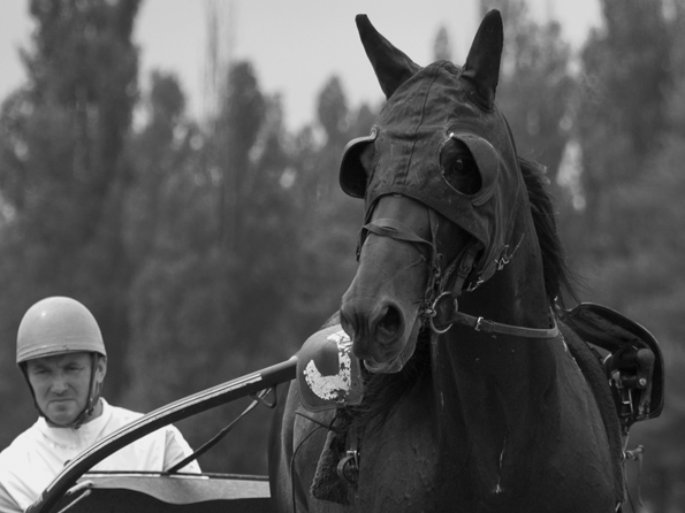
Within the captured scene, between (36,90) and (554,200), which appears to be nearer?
(554,200)

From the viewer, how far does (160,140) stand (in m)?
75.8

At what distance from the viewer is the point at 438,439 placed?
7.49 meters

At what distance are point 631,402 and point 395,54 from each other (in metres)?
2.24

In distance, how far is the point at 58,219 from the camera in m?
69.7

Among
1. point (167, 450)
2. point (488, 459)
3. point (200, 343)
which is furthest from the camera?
point (200, 343)

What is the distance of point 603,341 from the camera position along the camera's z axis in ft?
31.6

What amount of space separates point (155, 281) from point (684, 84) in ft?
46.3

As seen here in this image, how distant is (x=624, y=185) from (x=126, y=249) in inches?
558

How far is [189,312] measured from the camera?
2312 inches

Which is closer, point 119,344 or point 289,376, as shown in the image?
point 289,376

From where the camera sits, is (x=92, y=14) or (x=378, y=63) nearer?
(x=378, y=63)

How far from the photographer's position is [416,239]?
22.0 ft

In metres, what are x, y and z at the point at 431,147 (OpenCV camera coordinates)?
(0.25, -0.31, 6.95)

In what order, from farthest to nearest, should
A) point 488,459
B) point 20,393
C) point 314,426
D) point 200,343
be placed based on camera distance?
point 20,393 > point 200,343 > point 314,426 > point 488,459

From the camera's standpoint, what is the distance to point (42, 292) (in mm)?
68644

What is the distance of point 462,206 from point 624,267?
53.6 metres

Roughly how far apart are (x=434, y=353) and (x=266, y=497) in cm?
383

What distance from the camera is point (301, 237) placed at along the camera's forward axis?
6620cm

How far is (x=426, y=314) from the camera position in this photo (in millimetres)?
6811

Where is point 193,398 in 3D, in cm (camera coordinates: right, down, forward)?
(-60, 58, 991)

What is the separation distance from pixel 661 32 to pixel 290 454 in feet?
200

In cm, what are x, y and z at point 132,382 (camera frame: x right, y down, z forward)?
(-519, 312, 6043)
